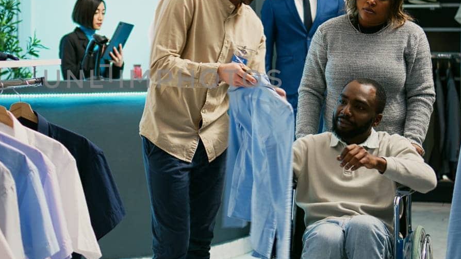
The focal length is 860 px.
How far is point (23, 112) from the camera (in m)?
2.615
